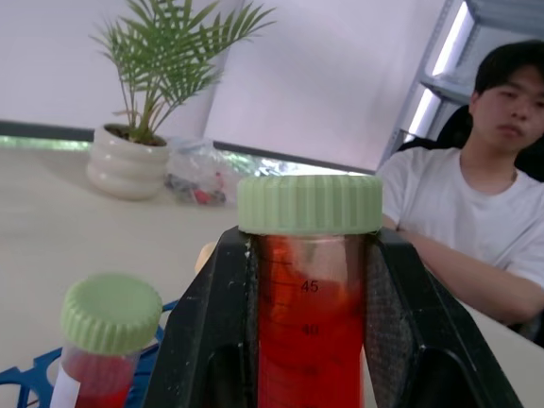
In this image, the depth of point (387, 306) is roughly 7 cm.
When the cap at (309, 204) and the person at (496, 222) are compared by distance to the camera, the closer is the cap.
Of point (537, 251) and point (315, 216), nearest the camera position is point (315, 216).
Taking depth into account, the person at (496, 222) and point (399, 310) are 90 cm apart.
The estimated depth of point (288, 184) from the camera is 8 cm.
